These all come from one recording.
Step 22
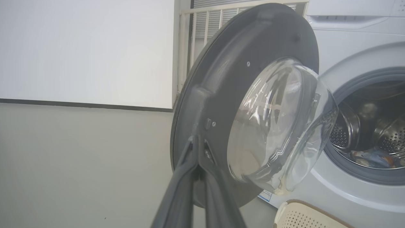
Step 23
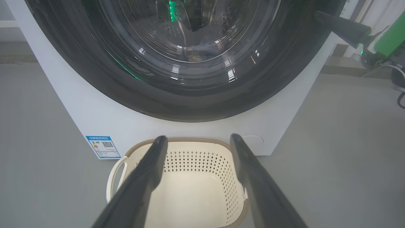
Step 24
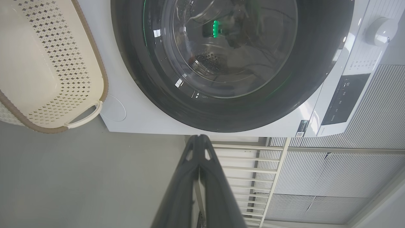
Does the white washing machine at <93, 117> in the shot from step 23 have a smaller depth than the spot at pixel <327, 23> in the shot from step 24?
No.
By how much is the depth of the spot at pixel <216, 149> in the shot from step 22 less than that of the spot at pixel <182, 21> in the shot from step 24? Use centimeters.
12.2 cm.
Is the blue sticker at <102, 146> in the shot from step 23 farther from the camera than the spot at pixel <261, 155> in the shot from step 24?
No.
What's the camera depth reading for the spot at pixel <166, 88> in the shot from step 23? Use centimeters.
About 31.6 cm.
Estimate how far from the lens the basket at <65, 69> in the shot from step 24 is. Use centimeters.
About 39.0 cm.
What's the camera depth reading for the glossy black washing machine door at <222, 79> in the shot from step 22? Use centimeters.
About 20.2 cm.
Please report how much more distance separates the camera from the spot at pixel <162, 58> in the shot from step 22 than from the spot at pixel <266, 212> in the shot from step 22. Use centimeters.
About 65.6 cm.
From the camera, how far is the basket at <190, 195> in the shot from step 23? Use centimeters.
About 44.7 cm.
